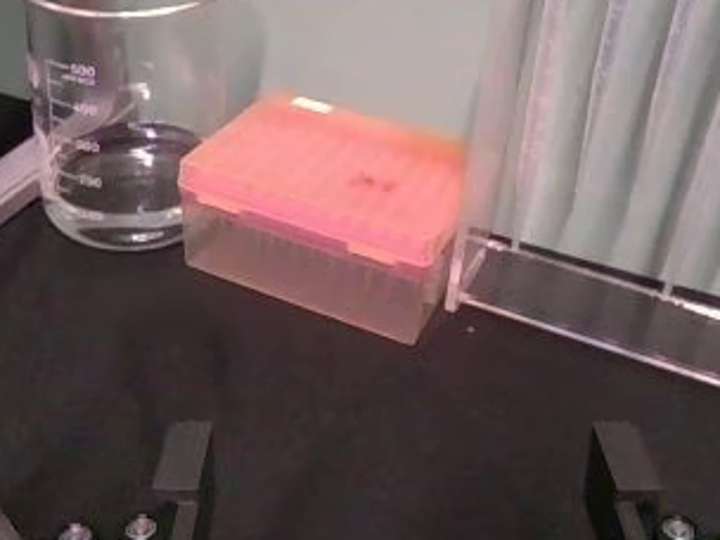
From this vantage point, how far off is pixel (x=105, y=95)?
Answer:
37.7 cm
Measure how far pixel (x=581, y=55) and pixel (x=458, y=280) are from each other.
Answer:
10.9 cm
Is pixel (x=335, y=17) less than 70 cm out from the lens? (yes/no)
Answer:
Yes
Measure the straight-line distance from pixel (x=22, y=311) to pixel (x=335, y=17).
Answer:
19.0 cm
Is the separation between pixel (x=458, y=280) and the camera under 50 cm? (yes/no)
Answer:
Yes
whats closer to the camera pixel (x=176, y=413) or pixel (x=704, y=235)
Answer:
Pixel (x=176, y=413)
